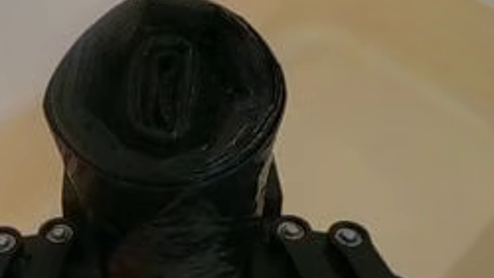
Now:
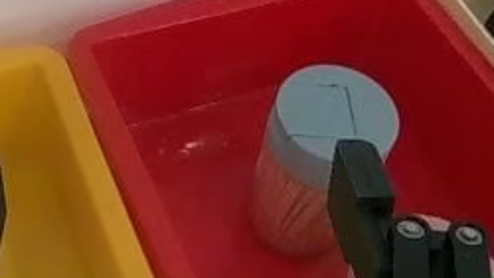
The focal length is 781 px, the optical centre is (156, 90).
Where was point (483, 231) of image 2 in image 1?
on the gripper
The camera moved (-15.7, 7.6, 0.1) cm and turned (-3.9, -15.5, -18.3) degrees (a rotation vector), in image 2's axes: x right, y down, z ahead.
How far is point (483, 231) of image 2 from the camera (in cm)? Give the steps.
In image 1: it moves with the camera, so can't triangulate
Depth by eye ~ 14.9 cm
